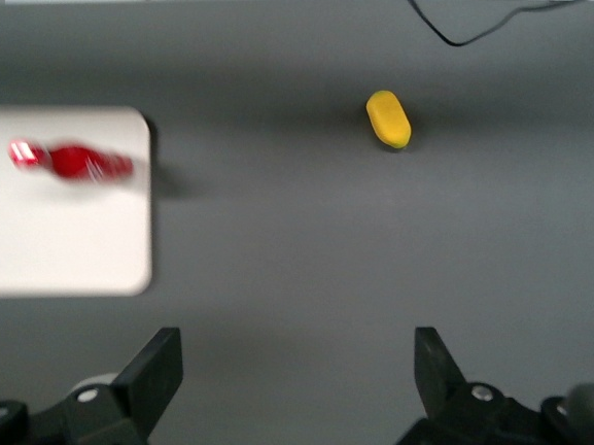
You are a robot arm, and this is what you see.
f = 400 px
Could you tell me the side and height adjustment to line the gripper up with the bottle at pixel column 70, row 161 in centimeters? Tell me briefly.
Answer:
Shift it 27.9 centimeters left and 5.7 centimeters up.
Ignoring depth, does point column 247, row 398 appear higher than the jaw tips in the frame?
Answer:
No.
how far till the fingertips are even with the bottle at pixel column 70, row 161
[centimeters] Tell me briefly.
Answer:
The bottle at pixel column 70, row 161: 30.8 centimeters.
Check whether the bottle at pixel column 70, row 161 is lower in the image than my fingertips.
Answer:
No.
